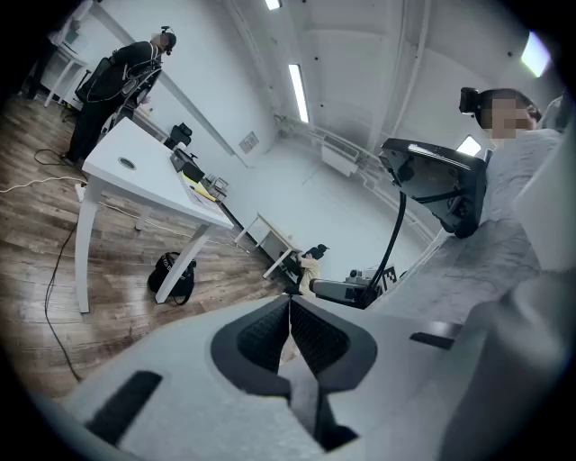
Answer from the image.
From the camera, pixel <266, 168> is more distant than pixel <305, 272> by one hundred forty-nine centimetres.
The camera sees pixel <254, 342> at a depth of seven centimetres.
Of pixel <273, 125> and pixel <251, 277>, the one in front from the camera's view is pixel <251, 277>.
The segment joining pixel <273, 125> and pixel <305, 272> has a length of three hundred ninety-seven centimetres.
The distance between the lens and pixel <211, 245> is one hundred seventy-eight centimetres.
